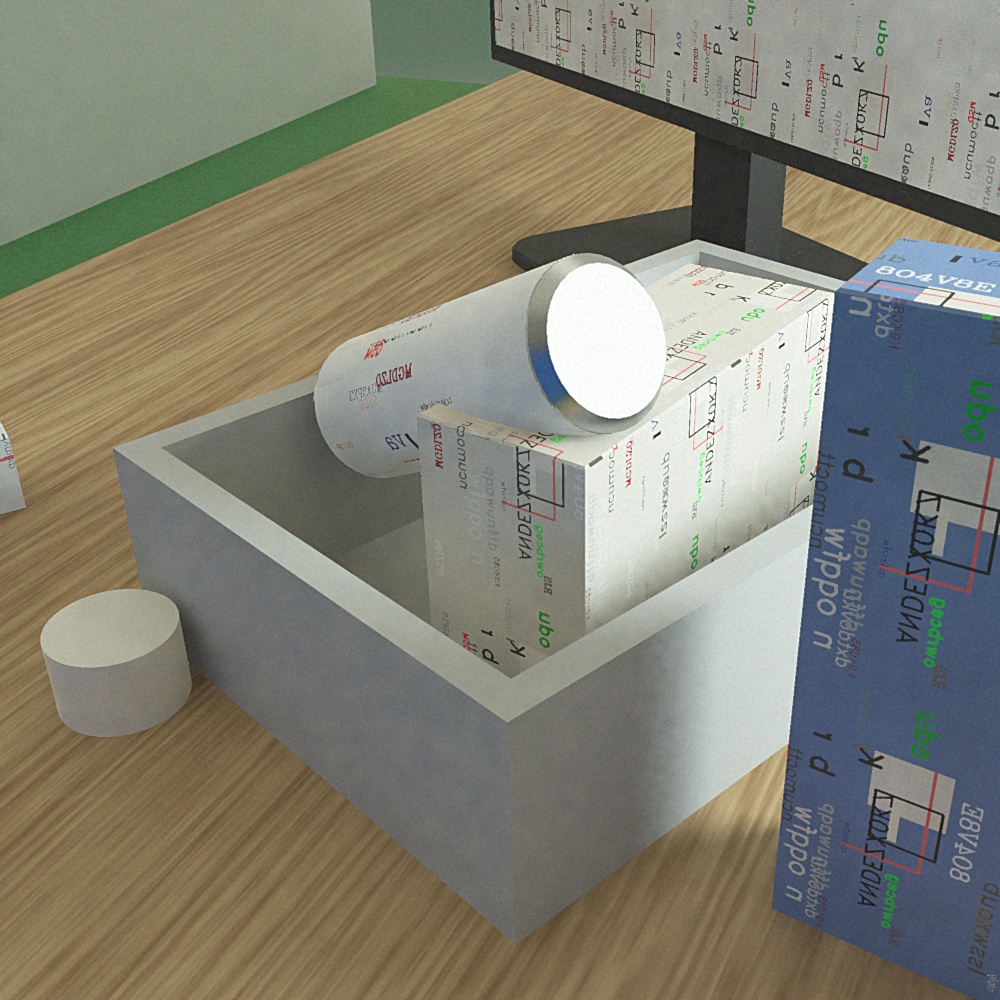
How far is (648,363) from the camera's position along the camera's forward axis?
378 millimetres

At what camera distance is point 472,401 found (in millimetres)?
385

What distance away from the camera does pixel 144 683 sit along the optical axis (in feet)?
1.358

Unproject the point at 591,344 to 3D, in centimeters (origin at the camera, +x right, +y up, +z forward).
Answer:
(2.6, 4.4, 36.6)

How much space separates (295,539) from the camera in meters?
0.378

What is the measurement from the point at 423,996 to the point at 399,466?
184mm

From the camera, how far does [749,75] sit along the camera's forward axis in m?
0.675

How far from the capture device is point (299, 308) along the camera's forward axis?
29.57 inches

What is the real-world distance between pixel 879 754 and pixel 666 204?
0.660 meters

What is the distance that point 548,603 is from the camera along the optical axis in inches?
15.35

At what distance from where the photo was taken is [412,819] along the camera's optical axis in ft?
1.181

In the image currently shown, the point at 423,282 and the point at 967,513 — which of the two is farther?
the point at 423,282

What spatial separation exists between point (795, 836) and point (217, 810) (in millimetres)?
171

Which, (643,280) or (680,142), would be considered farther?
(680,142)

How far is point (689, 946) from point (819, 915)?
0.035m

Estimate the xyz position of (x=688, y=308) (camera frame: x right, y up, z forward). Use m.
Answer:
(0.068, 0.069, 0.459)

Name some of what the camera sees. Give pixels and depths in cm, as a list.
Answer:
- cylinder (117, 662): 40.7 cm
- can (499, 364): 36.9 cm

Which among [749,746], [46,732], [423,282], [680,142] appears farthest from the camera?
[680,142]
